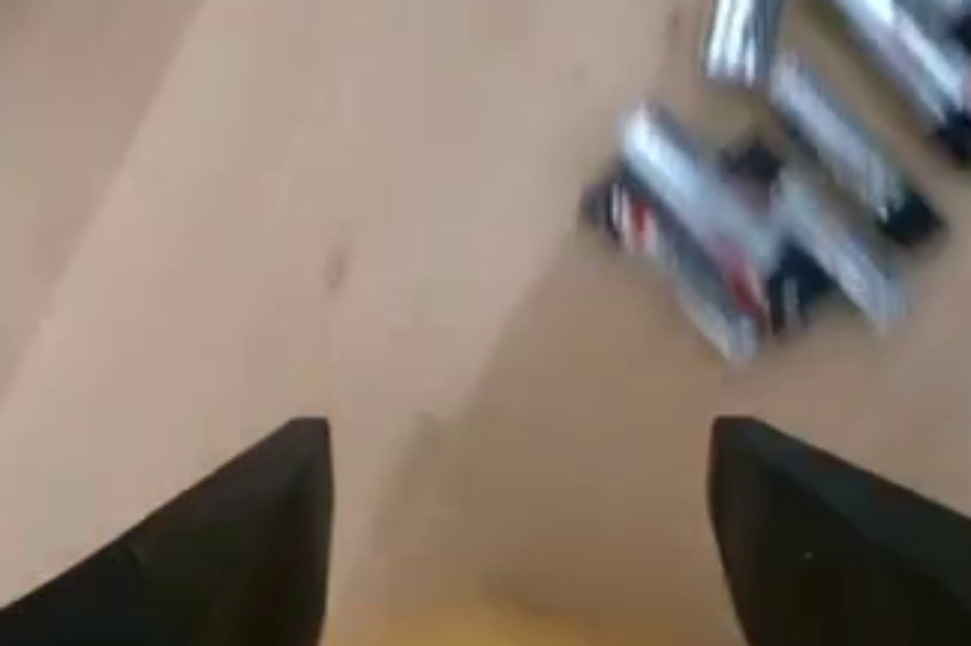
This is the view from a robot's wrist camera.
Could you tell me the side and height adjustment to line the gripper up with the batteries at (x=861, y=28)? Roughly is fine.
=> 66 mm right; 42 mm up
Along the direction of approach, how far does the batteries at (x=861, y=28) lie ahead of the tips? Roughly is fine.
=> 87 mm
